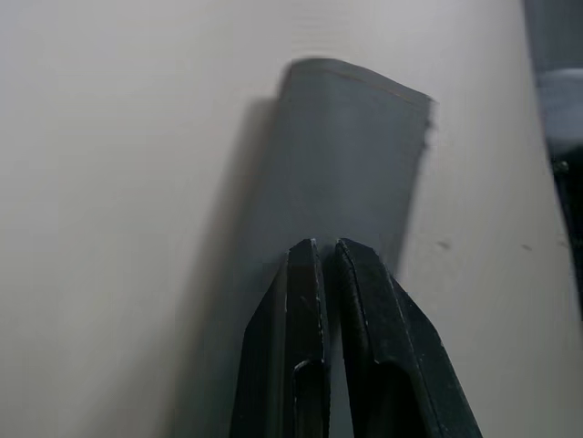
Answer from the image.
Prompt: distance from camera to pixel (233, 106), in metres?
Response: 0.137 m

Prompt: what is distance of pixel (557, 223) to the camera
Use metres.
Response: 0.163 m

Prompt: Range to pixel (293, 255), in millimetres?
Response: 83 mm

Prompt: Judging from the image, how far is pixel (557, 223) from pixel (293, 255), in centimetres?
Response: 14.4 cm

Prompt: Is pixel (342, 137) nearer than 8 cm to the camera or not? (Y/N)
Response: N

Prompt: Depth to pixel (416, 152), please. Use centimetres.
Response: 13.2 cm

